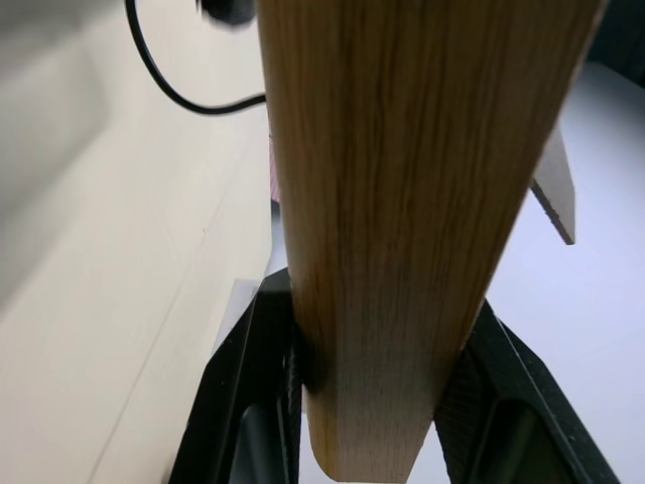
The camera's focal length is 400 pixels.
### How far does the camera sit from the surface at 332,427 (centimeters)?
8.5 centimeters

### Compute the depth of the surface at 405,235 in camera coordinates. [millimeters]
54 millimeters

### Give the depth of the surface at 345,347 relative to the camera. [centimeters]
6.6 centimeters

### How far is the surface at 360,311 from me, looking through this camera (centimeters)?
6.1 centimeters

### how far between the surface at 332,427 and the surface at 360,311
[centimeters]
3.8 centimeters

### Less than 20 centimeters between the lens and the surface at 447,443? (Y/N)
Y

